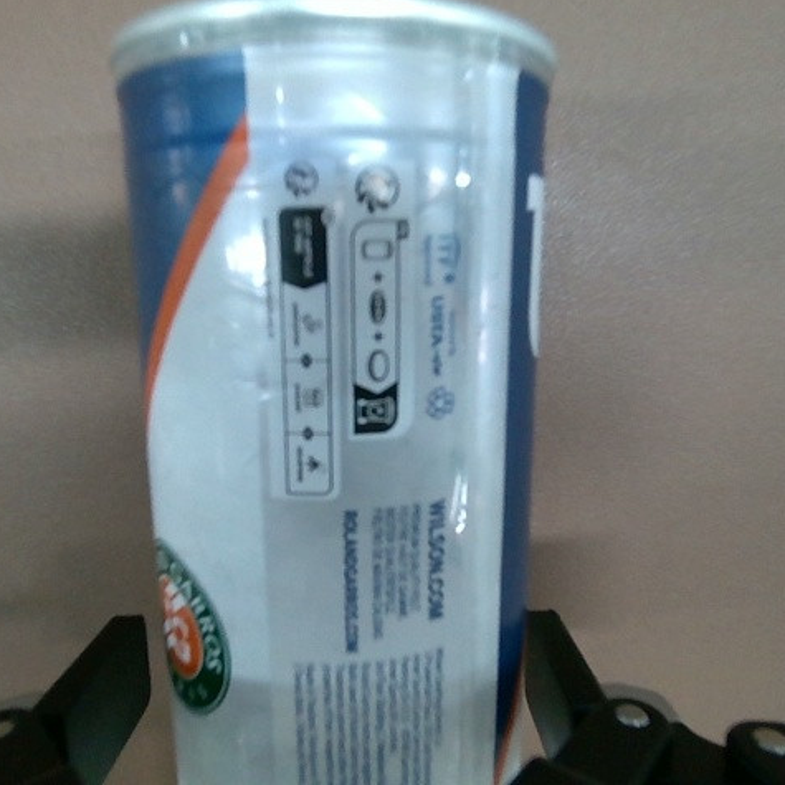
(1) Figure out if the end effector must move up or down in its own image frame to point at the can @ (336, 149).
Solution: Up.
